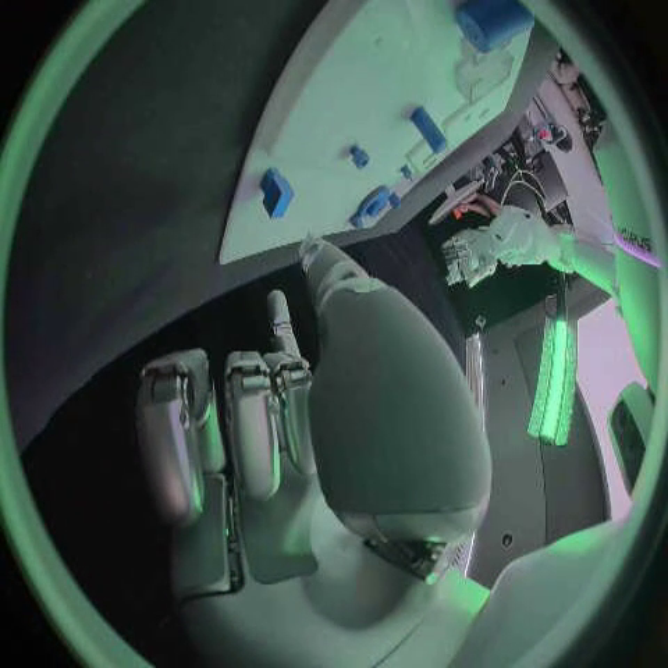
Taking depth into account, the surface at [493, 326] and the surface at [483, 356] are 0.600 meters apart.
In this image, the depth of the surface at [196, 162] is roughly 0.077 meters.
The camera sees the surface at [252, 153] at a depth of 0.094 meters.
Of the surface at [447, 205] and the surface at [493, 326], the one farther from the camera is the surface at [493, 326].
